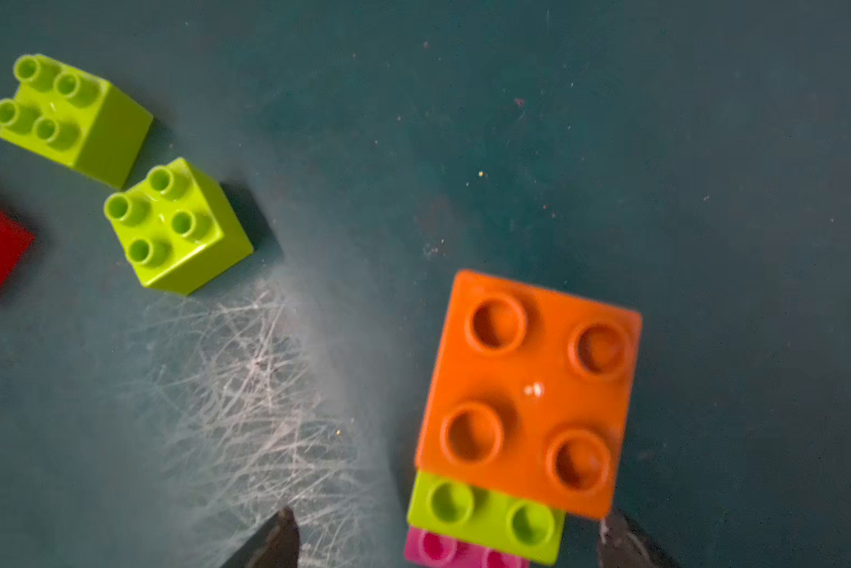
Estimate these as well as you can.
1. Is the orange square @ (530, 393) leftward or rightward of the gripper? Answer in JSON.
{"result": "right"}
